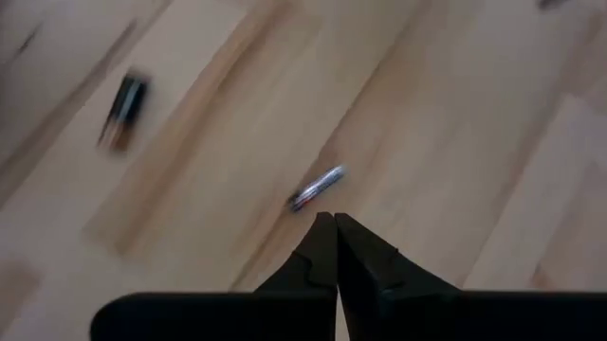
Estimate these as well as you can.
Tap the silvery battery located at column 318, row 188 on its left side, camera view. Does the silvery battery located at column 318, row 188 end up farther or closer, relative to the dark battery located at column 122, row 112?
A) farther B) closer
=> A)
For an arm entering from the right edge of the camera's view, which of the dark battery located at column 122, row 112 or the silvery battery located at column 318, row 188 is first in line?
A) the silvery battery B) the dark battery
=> A)
